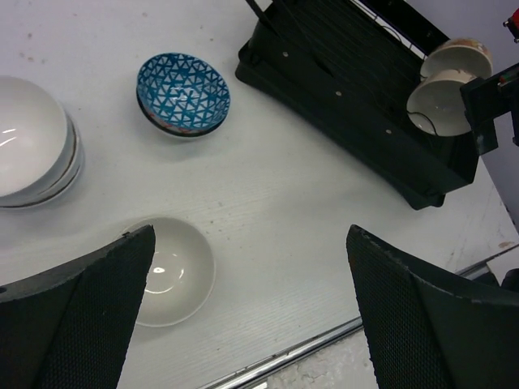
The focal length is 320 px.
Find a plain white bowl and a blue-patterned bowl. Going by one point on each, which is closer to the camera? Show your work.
Plain white bowl: at (36, 138), depth ≈ 29.9 cm
Blue-patterned bowl: at (182, 95), depth ≈ 44.5 cm
Comparison: 29.9 < 44.5
Closer: plain white bowl
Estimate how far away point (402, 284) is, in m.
0.09
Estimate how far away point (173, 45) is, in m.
0.49
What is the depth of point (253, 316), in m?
0.41
